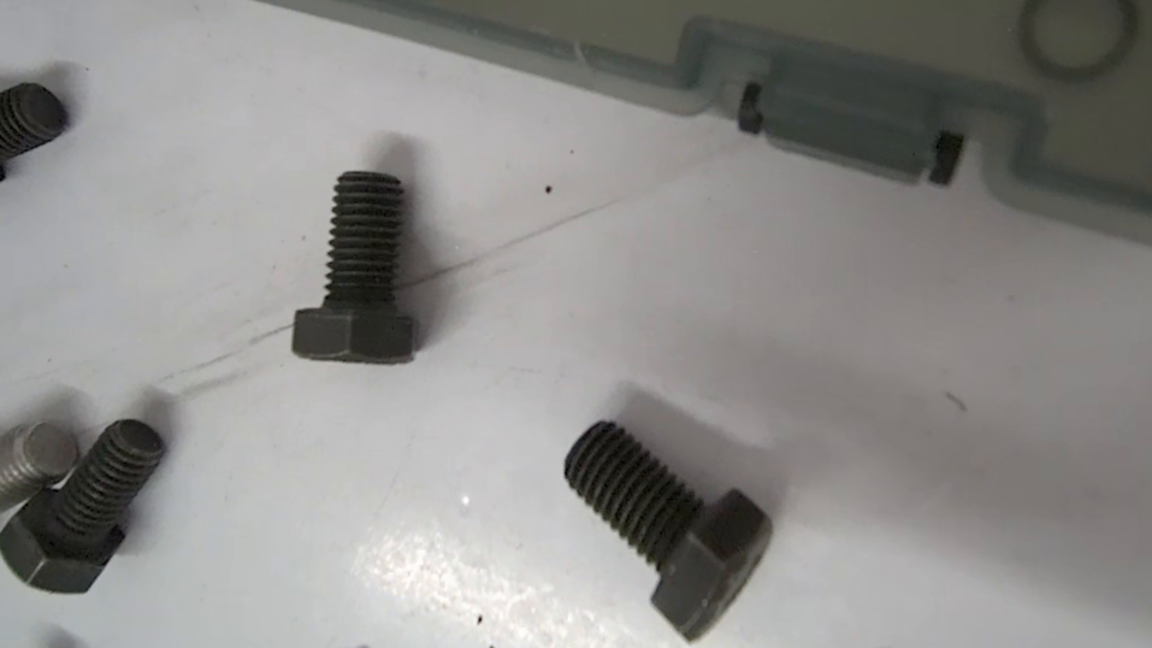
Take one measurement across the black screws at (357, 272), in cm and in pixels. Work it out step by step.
Actual size ~ 3.4 cm
Opposite edges: (352, 361), (364, 172)
Size in pixels = sqrt((364 - 352)**2 + (361 - 172)**2) = 189 px
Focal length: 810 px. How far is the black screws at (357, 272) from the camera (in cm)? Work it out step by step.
Depth = focal length * actual size / size in pixels = 810 * 3.4 / 189 = 14.6 cm
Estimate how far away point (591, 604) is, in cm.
15.2
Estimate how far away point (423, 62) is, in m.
0.16
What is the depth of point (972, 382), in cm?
12.9
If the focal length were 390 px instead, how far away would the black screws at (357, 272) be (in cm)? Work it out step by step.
Depth = focal length * actual size / size in pixels = 390 * 3.4 / 189 = 7.0 cm
